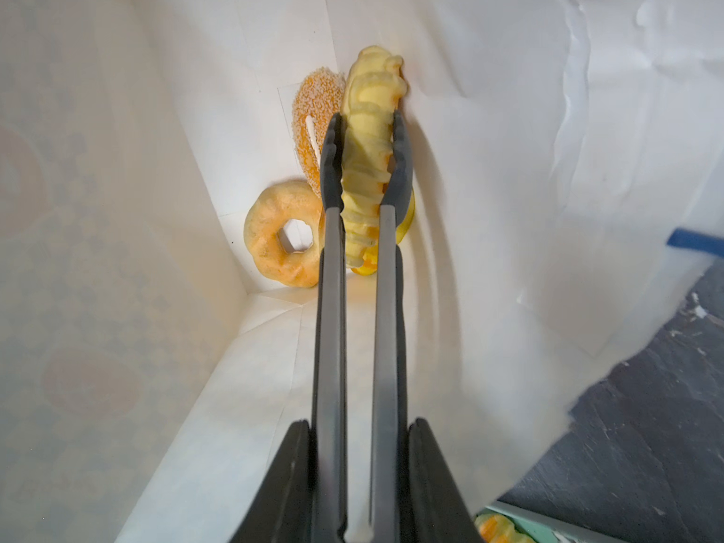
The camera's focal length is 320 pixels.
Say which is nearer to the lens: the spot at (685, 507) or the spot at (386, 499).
I'd say the spot at (386, 499).

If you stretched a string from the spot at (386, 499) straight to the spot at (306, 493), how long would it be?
0.020 m

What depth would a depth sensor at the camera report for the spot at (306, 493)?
Roughly 0.081 m.

